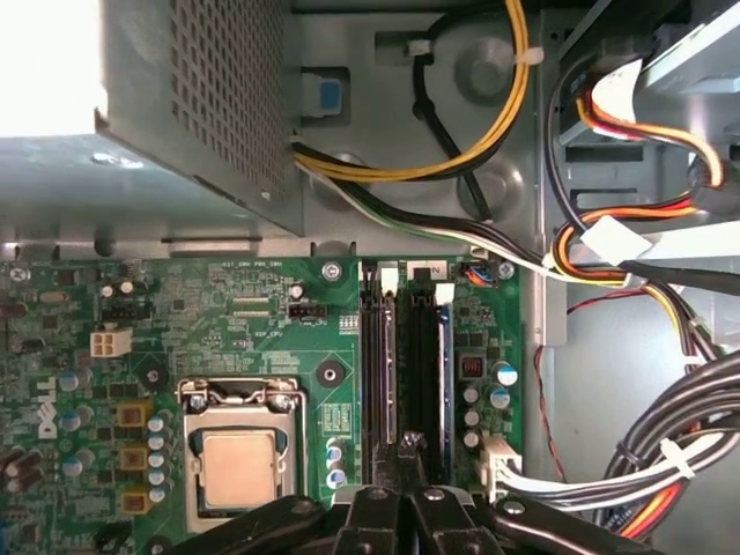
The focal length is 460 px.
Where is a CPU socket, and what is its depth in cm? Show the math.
Pixel: (245, 438)
Opposite edges: (184, 456), (306, 447)
Size in pixels = √((306 − 184)² + (456 − 447)²) = 122 px
Physical size ≈ 5.0 cm
Depth = focal length × physical size / size in pixels = 460 × 5.0 / 122 = 18.9 cm
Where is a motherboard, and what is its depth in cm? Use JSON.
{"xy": [189, 392], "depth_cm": 18.9}
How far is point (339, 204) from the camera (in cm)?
20.0
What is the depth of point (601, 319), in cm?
20.5
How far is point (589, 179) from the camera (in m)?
0.20
